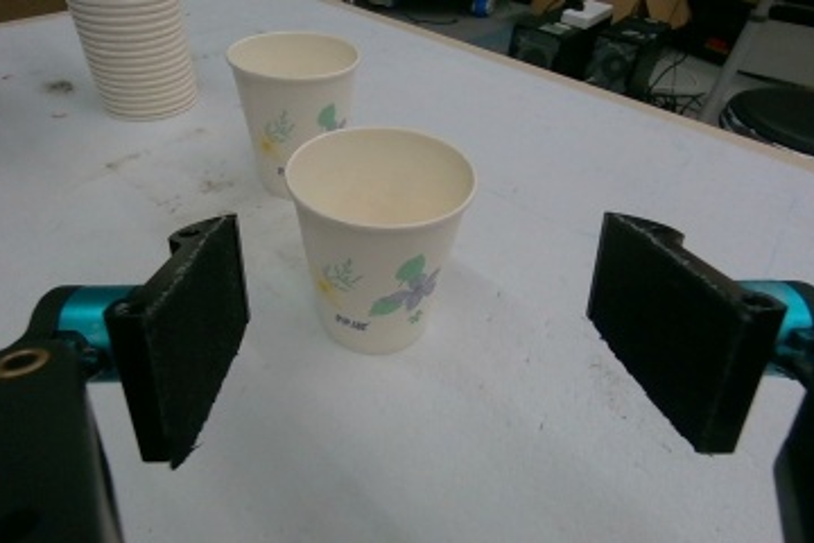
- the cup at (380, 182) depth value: 8.8 in.
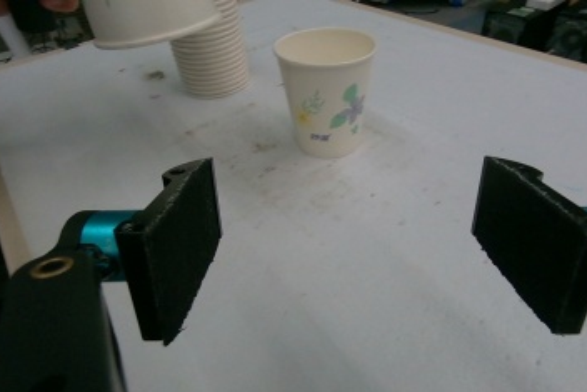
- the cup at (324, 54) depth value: 11.2 in.
